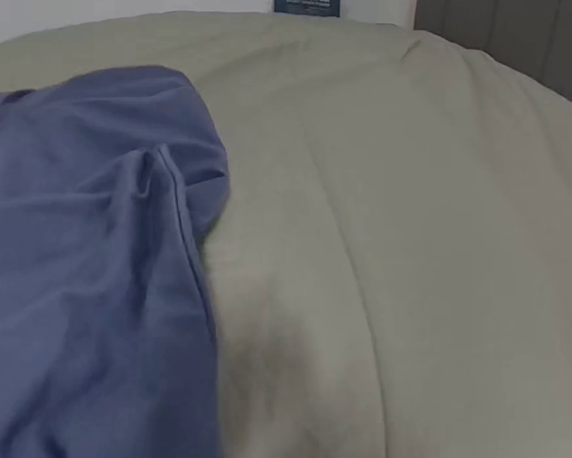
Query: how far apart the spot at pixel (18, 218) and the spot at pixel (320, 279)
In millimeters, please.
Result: I get 182 millimeters.
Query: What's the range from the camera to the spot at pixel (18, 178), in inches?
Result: 9 inches.
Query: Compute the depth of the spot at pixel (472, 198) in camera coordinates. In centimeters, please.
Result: The spot at pixel (472, 198) sits about 25 centimeters away.
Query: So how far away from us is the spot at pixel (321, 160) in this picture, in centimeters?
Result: It's roughly 24 centimeters from the lens.
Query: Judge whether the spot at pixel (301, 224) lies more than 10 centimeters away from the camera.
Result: Yes.
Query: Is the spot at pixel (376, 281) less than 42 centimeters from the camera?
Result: Yes.
